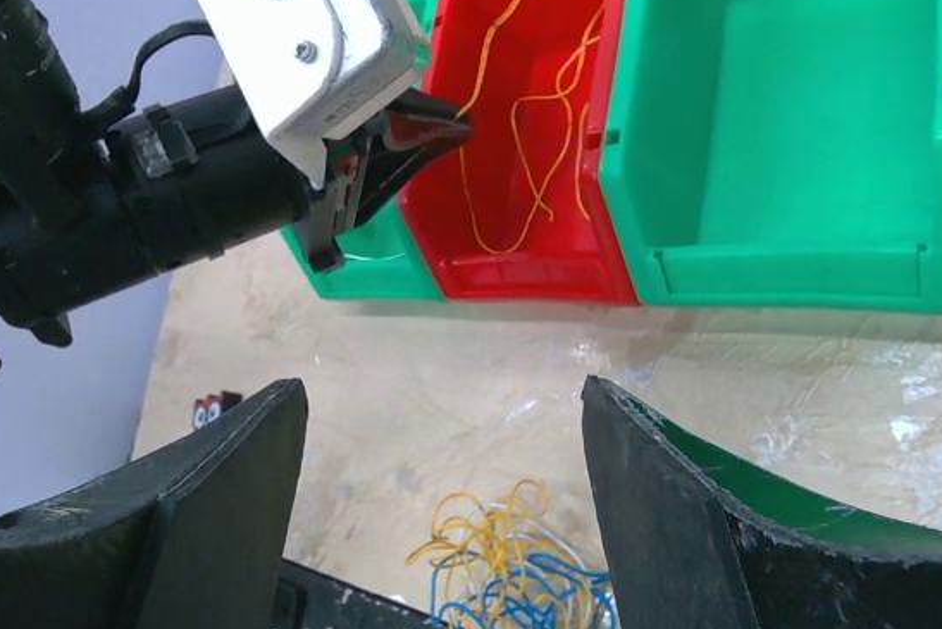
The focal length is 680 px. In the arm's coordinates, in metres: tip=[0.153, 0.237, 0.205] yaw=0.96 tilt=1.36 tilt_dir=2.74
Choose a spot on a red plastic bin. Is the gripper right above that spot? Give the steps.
Red plastic bin: pixel (567, 257)
Where the gripper would land: (770, 487)
Offset right in the picture ~ -0.053 m
Offset up in the picture ~ 0.104 m
Picture right, in the arm's axes = (cos(yaw), sin(yaw)) = (cos(0.96), sin(0.96)) = (0.574, 0.819)
Picture up, in the arm's axes = (-sin(yaw), cos(yaw)) = (-0.819, 0.574)
Move = offset right * picture right + offset up * picture up = -0.053 * (0.574, 0.819) + 0.104 * (-0.819, 0.574) = (-0.116, 0.016) m
New position = tip + move = (0.153, 0.237) + (-0.116, 0.016) = (0.037, 0.253) m
Distance to move = sqrt((-0.116)**2 + 0.016**2) = 0.117 m
Lined up (within 0.02 m)? 0.117 >= 0.02, so no
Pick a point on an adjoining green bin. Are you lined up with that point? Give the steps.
Adjoining green bin: pixel (789, 162)
Where the gripper would land: (770, 487)
Offset right in the picture ~ 0.036 m
Offset up in the picture ~ 0.135 m
Picture right, in the arm's axes = (cos(yaw), sin(yaw)) = (cos(0.96), sin(0.96)) = (0.574, 0.819)
Picture up, in the arm's axes = (-sin(yaw), cos(yaw)) = (-0.819, 0.574)
Move = offset right * picture right + offset up * picture up = 0.036 * (0.574, 0.819) + 0.135 * (-0.819, 0.574) = (-0.090, 0.107) m
New position = tip + move = (0.153, 0.237) + (-0.090, 0.107) = (0.063, 0.344) m
Distance to move = sqrt((-0.090)**2 + 0.107**2) = 0.140 m
Lined up (within 0.02 m)? 0.140 >= 0.02, so no
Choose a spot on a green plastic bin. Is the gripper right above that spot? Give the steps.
Green plastic bin: pixel (384, 269)
Where the gripper would land: (770, 487)
Offset right in the picture ~ -0.173 m
Offset up in the picture ~ 0.138 m
Picture right, in the arm's axes = (cos(yaw), sin(yaw)) = (cos(0.96), sin(0.96)) = (0.574, 0.819)
Picture up, in the arm's axes = (-sin(yaw), cos(yaw)) = (-0.819, 0.574)
Move = offset right * picture right + offset up * picture up = -0.173 * (0.574, 0.819) + 0.138 * (-0.819, 0.574) = (-0.212, -0.062) m
New position = tip + move = (0.153, 0.237) + (-0.212, -0.062) = (-0.059, 0.175) m
Distance to move = sqrt((-0.212)**2 + (-0.062)**2) = 0.221 m
Lined up (within 0.02 m)? 0.221 >= 0.02, so no
